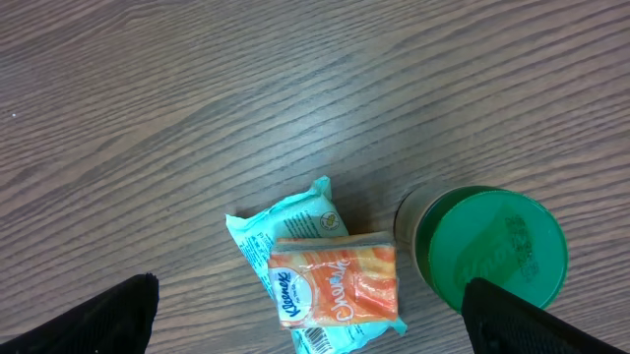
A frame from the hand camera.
If a text caption were centered exactly between the pale teal packet at column 302, row 216 and the green cap at column 497, row 241, on which side of the caption would the pale teal packet at column 302, row 216 be: right or left?
(1) right
(2) left
(2)
If the image were spun a whole turn in its own plane, would the green cap at column 497, row 241 lie to the left or right of the orange packet at column 331, row 273?
(1) right
(2) left
(1)
